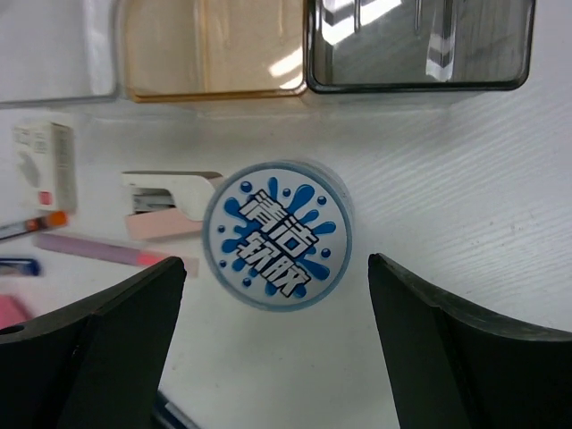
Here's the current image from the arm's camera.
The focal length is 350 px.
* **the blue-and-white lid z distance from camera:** 14.7 centimeters.
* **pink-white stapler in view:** Yes.
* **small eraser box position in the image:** x=40, y=162
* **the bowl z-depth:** No bowl in this image.
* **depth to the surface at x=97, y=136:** 22.8 centimeters.
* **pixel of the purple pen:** x=98, y=248
